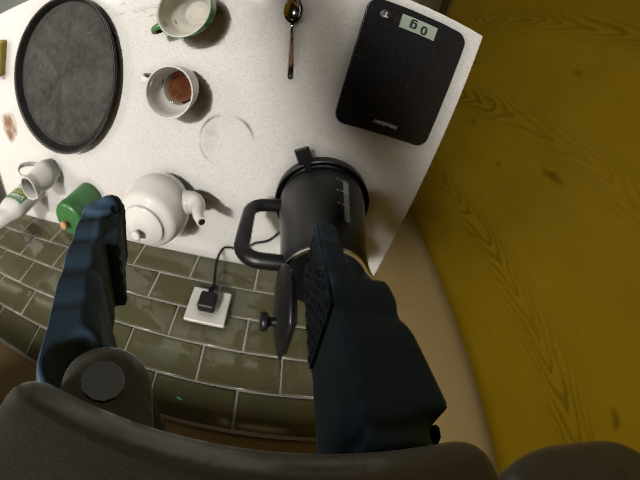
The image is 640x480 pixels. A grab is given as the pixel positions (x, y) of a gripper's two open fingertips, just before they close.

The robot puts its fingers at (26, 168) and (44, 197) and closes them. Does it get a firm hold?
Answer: Yes

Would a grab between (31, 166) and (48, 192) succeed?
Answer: Yes

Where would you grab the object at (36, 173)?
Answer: [[29, 166], [45, 195]]

